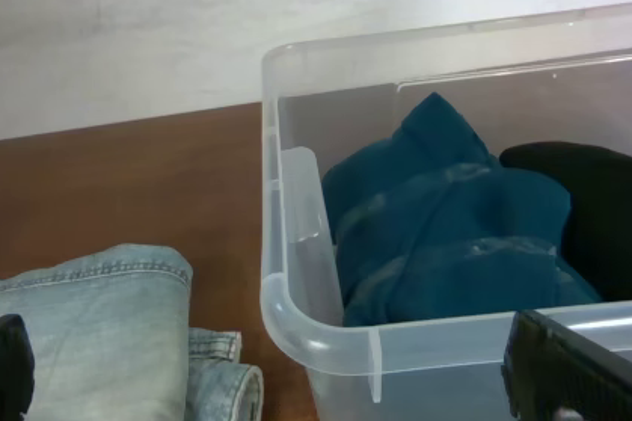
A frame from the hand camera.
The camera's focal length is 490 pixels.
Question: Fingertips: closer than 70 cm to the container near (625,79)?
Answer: Yes.

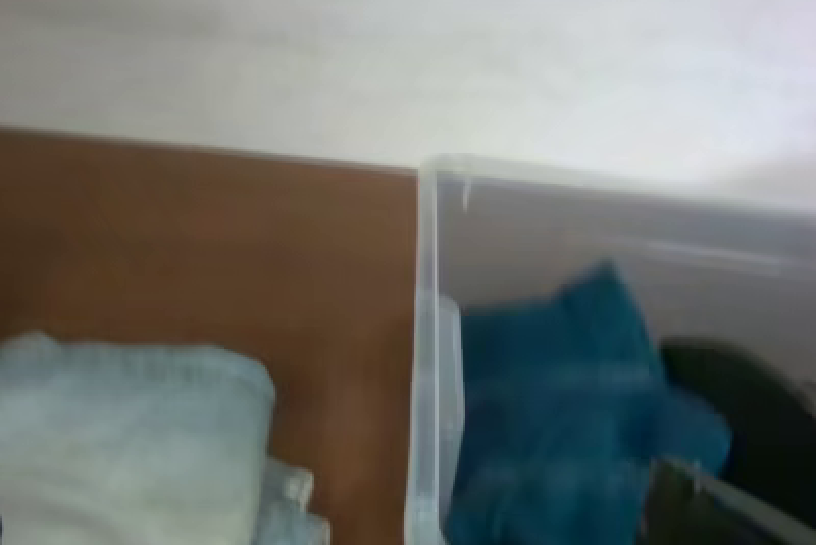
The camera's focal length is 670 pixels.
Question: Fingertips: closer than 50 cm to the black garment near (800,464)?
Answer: Yes.

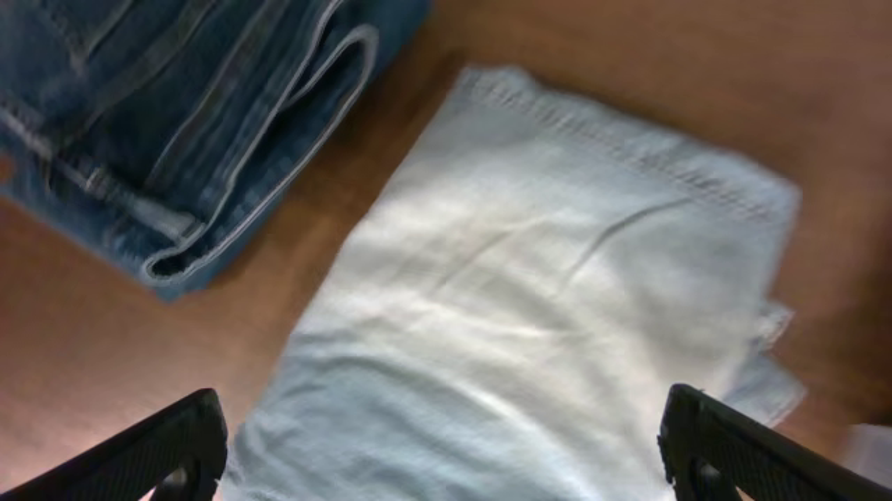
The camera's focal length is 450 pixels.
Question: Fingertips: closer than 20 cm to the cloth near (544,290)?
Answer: Yes.

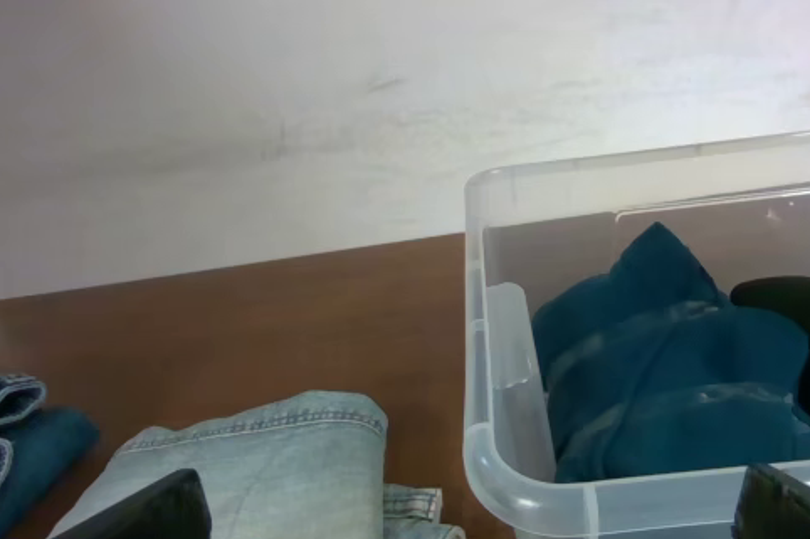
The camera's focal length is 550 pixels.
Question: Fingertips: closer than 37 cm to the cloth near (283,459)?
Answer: Yes.

